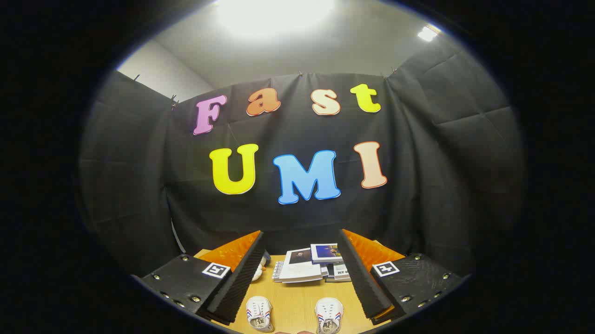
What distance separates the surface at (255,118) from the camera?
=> 90.5 centimeters
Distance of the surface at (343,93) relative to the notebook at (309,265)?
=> 119.0 centimeters
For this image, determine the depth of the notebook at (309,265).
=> 51.7 centimeters
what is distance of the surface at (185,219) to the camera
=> 83.9 centimeters
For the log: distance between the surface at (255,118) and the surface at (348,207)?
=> 86.0 centimeters
